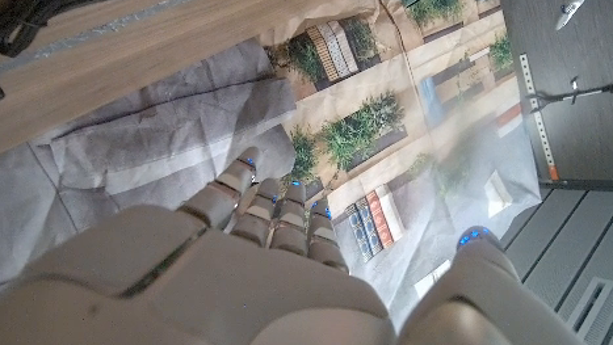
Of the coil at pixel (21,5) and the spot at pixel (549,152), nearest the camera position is the coil at pixel (21,5).
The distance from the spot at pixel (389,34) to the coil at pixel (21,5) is 0.720 m.
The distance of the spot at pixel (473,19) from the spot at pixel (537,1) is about 1.260 m.
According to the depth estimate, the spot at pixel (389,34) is 0.750 m from the camera.
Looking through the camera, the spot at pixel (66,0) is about 0.205 m away.
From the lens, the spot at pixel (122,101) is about 0.530 m away.
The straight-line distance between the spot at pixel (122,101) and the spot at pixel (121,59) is 0.178 m.
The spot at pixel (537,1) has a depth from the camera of 1.694 m.
